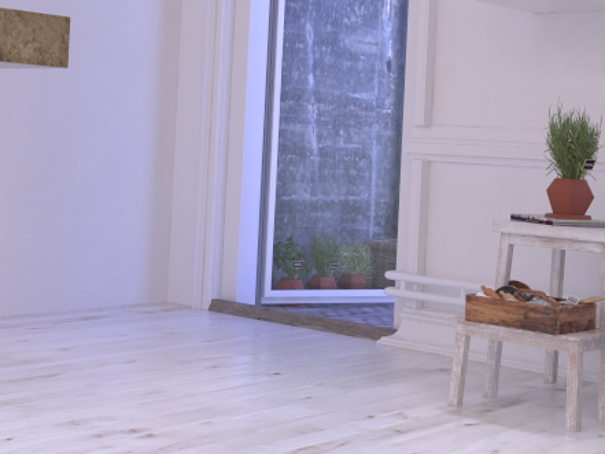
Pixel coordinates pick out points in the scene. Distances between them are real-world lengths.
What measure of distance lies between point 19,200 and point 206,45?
1059 mm

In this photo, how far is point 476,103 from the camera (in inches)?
173

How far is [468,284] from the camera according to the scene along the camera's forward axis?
437cm

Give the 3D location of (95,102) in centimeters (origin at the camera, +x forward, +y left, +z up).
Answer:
(505, 87, 52)

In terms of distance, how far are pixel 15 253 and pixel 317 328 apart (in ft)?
4.03

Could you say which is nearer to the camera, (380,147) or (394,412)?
(394,412)

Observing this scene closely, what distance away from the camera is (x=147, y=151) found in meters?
5.30

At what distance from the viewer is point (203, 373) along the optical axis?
388cm

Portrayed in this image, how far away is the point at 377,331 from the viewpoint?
4705mm

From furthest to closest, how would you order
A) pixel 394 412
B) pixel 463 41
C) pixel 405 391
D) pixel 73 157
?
pixel 73 157
pixel 463 41
pixel 405 391
pixel 394 412

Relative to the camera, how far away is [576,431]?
3.34 m

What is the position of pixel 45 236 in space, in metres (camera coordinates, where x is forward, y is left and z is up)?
(4.92, 1.04, -0.04)

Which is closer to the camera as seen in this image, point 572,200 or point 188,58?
point 572,200

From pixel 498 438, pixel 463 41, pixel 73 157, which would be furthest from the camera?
pixel 73 157

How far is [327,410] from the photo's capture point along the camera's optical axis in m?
3.44

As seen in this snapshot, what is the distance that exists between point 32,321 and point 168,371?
3.43 feet

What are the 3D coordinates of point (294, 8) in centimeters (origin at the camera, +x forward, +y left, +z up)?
(537, 4, 97)

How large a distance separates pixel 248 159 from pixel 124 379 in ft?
5.65

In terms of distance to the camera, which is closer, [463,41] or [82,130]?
[463,41]

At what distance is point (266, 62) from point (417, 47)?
1.01 metres

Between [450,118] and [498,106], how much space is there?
0.68 feet

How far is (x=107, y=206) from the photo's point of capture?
516 centimetres

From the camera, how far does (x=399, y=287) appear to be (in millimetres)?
4675
